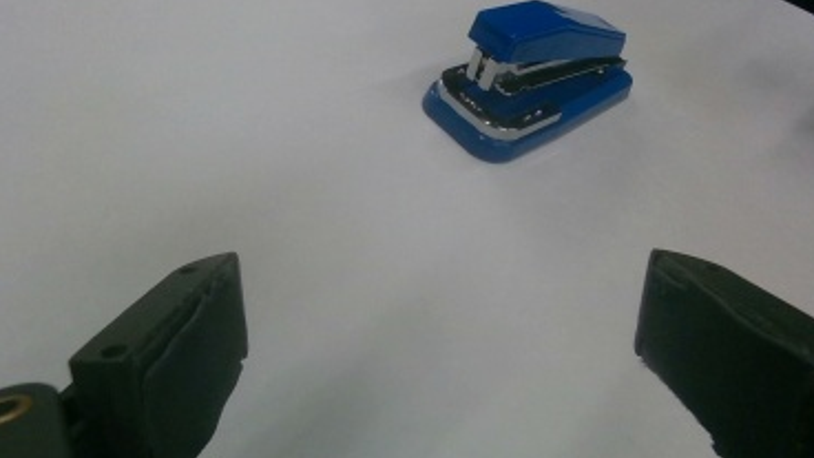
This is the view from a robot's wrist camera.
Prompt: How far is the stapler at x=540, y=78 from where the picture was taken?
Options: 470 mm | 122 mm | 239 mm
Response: 239 mm

